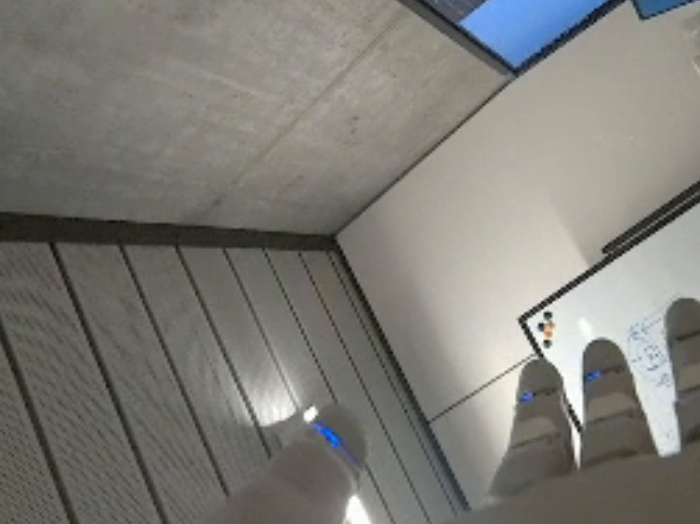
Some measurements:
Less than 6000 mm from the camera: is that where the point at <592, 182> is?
Yes
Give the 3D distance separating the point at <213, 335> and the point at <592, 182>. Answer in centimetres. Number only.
143.6
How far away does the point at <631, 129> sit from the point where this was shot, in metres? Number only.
2.149
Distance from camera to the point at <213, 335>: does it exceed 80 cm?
Yes
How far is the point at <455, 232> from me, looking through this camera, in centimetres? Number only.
256.2
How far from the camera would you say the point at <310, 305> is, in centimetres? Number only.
250.0
